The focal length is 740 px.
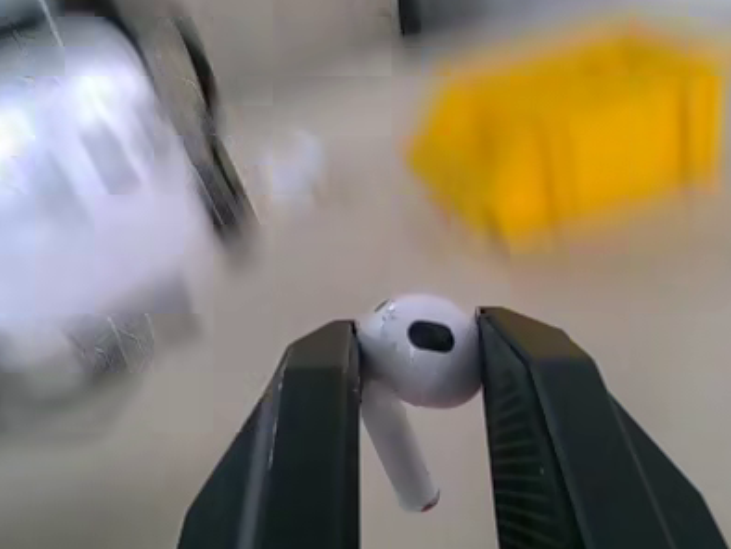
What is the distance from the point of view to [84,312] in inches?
5.36

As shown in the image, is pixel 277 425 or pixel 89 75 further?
pixel 89 75

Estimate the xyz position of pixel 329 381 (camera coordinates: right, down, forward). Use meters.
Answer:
(-0.004, 0.011, 0.075)

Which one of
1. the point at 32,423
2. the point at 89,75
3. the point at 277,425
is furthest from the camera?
the point at 32,423

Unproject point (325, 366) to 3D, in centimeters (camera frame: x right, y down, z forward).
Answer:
(-0.4, 1.0, 7.7)

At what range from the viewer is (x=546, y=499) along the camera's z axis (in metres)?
0.064

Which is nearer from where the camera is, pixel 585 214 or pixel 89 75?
pixel 89 75

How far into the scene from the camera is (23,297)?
13.2cm

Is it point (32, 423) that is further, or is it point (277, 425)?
point (32, 423)

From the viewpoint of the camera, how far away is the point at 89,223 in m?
0.133

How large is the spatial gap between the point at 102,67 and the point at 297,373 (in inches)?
3.50

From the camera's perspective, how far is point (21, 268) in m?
0.131

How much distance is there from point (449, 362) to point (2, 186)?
0.288 ft

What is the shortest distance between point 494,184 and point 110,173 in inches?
11.62

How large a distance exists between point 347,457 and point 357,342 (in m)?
0.028

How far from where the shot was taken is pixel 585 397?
70 millimetres

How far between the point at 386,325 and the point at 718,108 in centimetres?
40.1

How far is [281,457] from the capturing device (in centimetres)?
6.6

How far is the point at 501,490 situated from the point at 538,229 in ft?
1.175

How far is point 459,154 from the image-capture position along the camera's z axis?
503 millimetres

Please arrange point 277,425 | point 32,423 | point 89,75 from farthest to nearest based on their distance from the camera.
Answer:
point 32,423 → point 89,75 → point 277,425

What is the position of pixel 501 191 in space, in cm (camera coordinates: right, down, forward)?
(7.5, -4.6, 40.3)

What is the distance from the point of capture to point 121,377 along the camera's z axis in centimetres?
40.3
